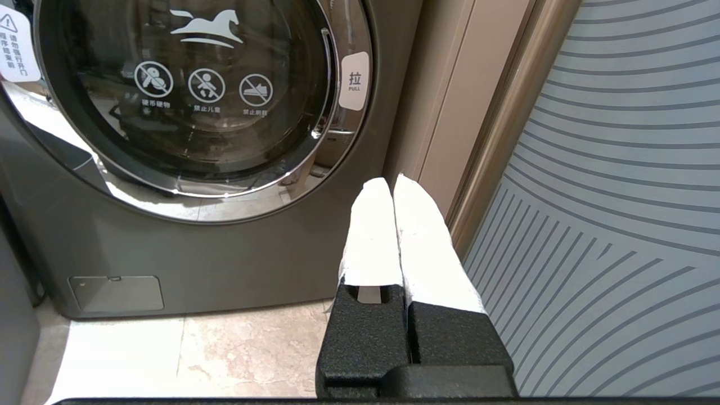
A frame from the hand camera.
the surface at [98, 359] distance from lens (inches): 28
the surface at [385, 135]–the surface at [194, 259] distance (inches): 18
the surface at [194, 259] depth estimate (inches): 29
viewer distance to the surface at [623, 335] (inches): 16
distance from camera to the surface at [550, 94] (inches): 16
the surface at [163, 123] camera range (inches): 22
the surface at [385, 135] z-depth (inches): 28
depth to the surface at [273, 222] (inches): 29
